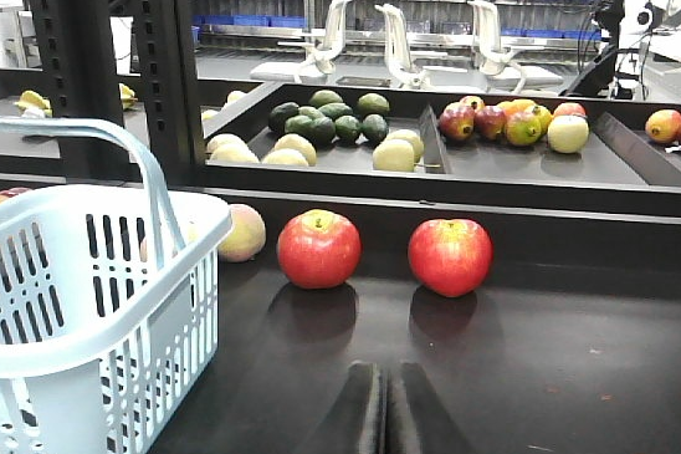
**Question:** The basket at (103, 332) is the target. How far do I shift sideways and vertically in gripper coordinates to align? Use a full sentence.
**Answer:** Aligning the claw with the basket at (103, 332) in the gripper's frame takes 15.8 cm left and 9.9 cm down.

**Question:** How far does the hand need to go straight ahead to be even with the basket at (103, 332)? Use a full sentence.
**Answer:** Along the gripper's pointing direction, the basket at (103, 332) lies ahead of the fingertips by 21.8 cm.

